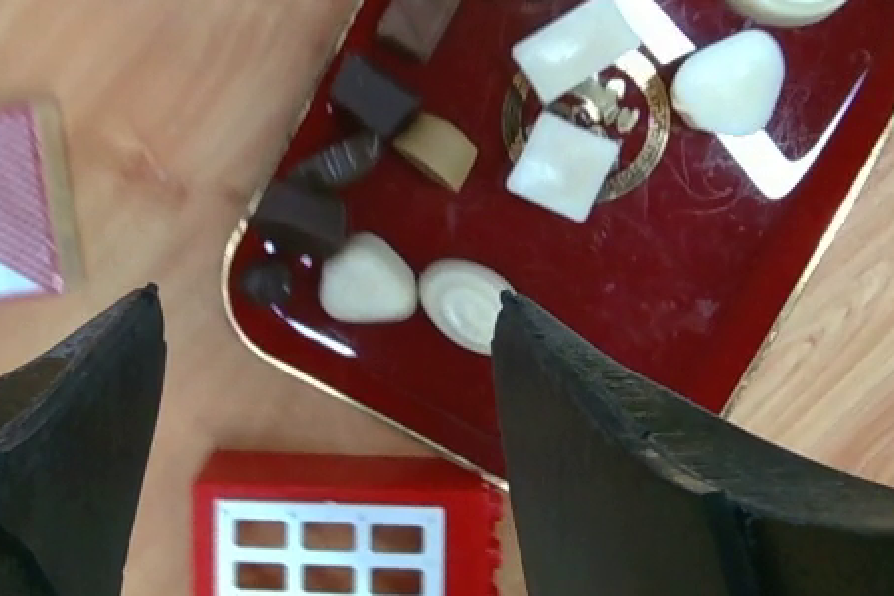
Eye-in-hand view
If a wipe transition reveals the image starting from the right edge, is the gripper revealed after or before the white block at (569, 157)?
After
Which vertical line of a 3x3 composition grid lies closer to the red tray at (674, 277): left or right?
Right
